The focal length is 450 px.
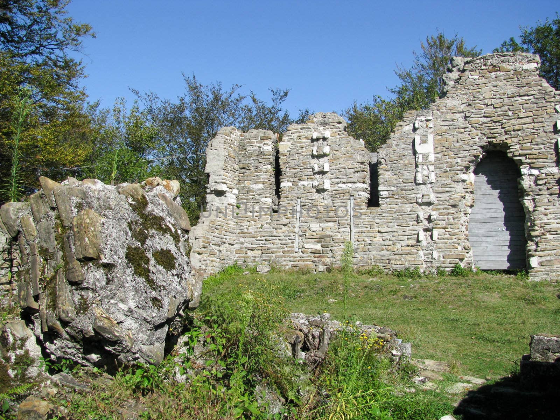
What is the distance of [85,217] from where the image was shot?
414 cm

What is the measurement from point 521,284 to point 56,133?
17.1 m

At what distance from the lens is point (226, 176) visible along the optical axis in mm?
12453

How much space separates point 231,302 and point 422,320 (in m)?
4.06

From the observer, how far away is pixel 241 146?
13094 millimetres

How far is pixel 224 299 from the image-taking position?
573cm

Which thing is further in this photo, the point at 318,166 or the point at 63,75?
the point at 63,75

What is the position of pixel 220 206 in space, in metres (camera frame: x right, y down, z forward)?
(-1.65, -0.10, 12.40)

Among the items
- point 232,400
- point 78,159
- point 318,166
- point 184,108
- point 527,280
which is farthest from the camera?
point 184,108

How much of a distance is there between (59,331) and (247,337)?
1.77 m

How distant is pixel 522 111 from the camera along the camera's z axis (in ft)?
36.2

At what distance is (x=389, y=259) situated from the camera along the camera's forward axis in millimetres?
11305

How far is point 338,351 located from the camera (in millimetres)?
5023

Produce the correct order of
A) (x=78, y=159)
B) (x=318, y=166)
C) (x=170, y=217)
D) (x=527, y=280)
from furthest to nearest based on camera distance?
1. (x=78, y=159)
2. (x=318, y=166)
3. (x=527, y=280)
4. (x=170, y=217)

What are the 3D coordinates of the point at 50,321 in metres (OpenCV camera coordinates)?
(-2.03, 0.99, 3.95)

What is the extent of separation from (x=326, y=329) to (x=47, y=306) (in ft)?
9.90

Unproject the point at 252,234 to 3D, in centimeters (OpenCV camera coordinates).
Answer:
(-77, 69, 1246)

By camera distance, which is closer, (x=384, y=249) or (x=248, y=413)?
(x=248, y=413)

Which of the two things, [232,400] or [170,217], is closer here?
[232,400]

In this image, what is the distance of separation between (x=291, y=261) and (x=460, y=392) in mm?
7253

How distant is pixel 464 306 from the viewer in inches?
347

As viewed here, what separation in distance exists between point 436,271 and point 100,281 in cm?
882

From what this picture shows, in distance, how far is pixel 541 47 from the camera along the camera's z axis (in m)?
20.9
